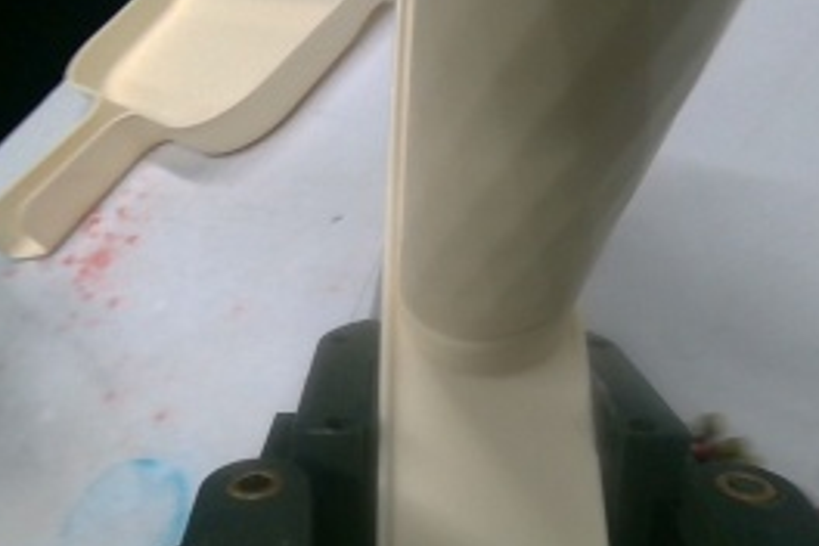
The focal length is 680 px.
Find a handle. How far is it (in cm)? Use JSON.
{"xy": [29, 224], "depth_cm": 28.6}
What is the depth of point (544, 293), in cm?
8.6
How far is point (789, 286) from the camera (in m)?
0.144
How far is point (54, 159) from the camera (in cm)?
29.5
